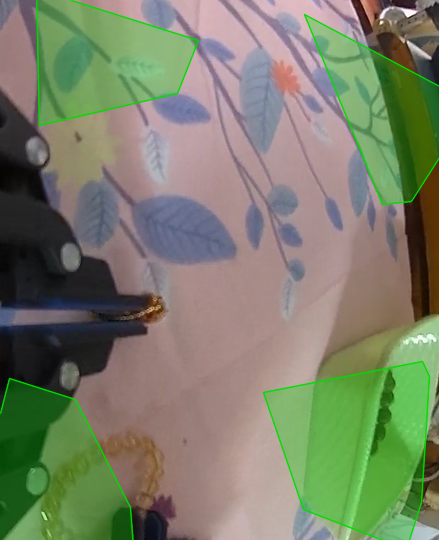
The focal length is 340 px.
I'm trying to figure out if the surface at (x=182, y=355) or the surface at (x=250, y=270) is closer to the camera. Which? the surface at (x=182, y=355)
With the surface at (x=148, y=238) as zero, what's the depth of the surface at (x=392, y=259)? approximately 0.153 m
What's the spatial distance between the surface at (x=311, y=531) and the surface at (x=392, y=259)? approximately 0.265 m
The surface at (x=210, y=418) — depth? approximately 0.155 m
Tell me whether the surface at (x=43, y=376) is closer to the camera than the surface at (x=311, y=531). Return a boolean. true
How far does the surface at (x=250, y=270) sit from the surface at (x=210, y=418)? approximately 0.076 m
